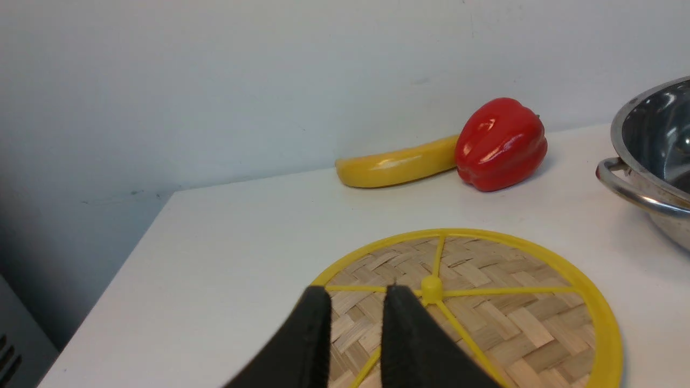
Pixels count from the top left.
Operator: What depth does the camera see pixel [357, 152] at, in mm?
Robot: Pixel [357, 152] sits about 587 millimeters away.
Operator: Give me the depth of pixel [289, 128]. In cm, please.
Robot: Pixel [289, 128] sits about 57.3 centimeters away.
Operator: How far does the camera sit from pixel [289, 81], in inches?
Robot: Estimated at 21.3 inches.
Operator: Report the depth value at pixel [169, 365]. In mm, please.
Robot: Its depth is about 362 millimeters.
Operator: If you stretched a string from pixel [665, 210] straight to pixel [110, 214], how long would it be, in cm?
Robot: They're about 61.9 centimeters apart.
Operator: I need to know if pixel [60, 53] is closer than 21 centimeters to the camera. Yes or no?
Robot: no
